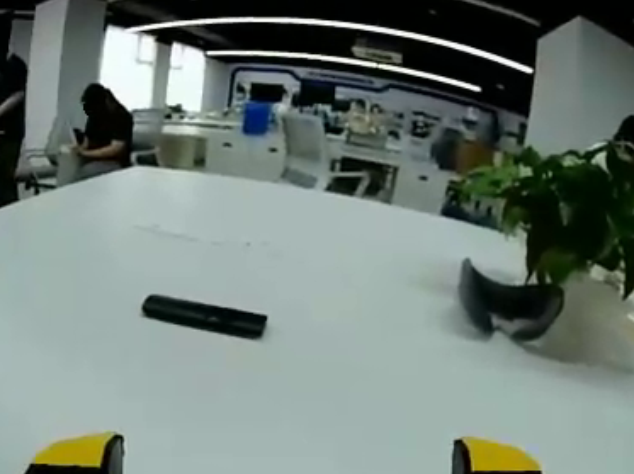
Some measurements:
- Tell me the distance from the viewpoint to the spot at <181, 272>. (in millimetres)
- Approximately 503 mm
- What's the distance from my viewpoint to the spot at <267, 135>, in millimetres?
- Approximately 3021 mm
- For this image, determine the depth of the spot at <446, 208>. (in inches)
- Approximately 102.6 in
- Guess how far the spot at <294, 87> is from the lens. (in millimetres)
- Approximately 4978 mm
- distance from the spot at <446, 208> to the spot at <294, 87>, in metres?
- Approximately 3.346 m
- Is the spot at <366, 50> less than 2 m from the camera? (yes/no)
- No
